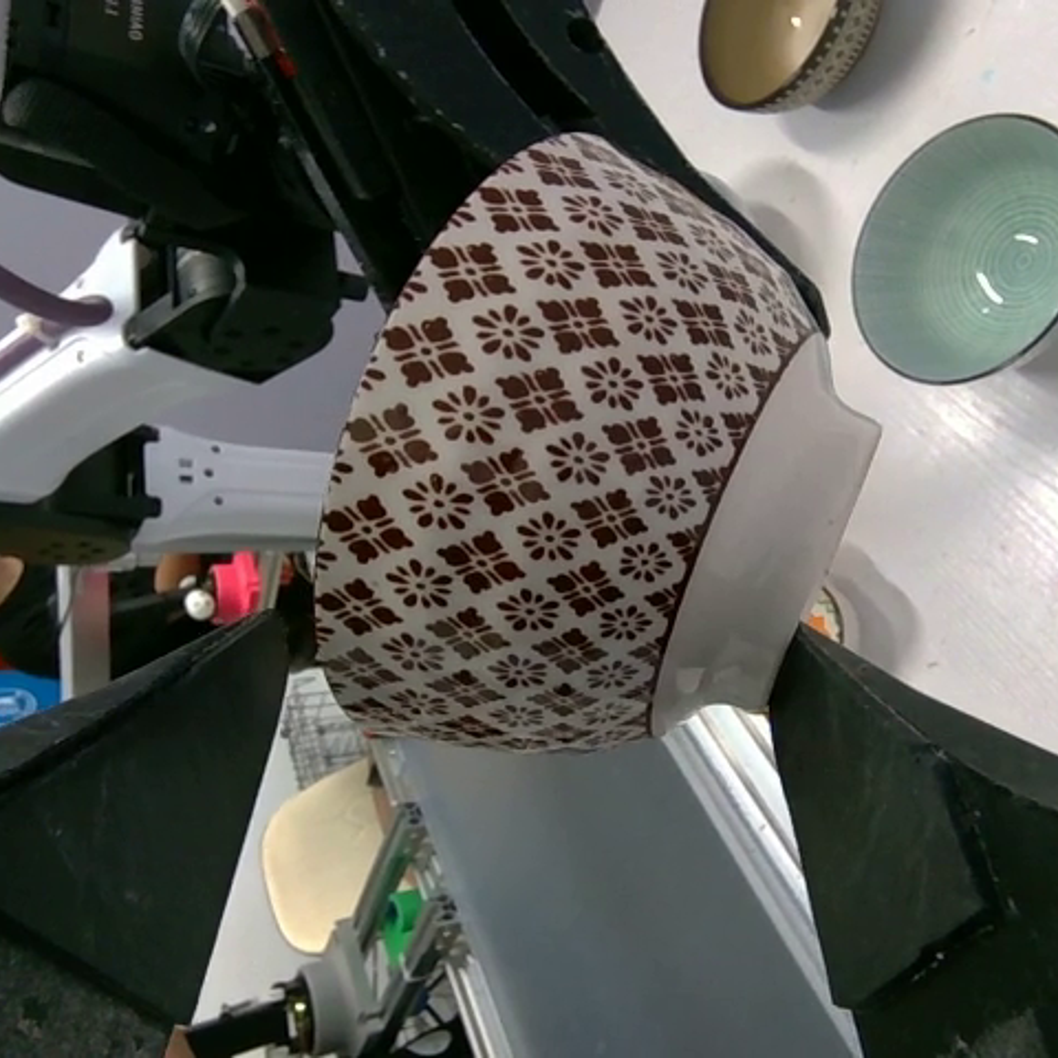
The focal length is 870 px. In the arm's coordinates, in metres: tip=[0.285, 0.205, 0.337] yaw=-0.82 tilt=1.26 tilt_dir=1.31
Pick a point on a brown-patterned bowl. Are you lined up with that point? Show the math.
Brown-patterned bowl: at (602, 463)
Where the gripper would land if lowered vertically: right of the image
Gap right in the image ≈ 0.046 m (as if seen from straight overhead; perspective puts the point's pixel left of the landing spot)
Gap up in the image ≈ 0.023 m
Image right, in the arm's axes = (cos(yaw), sin(yaw)) = (cos(-0.82), sin(-0.82)) = (0.682, -0.731)
Image up, in the arm's axes = (-sin(yaw), cos(yaw)) = (0.731, 0.682)
Move = gap right × image right + gap up × image up = 0.046 × (0.682, -0.731) + 0.023 × (0.731, 0.682) = (0.048, -0.018) m
Goal = tip + move = (0.285, 0.205) + (0.048, -0.018) = (0.333, 0.187) m
Distance to move = √(0.048² + (-0.018)²) = 0.051 m
Lined up (within 0.02 m)? 0.051 ≥ 0.02, so no
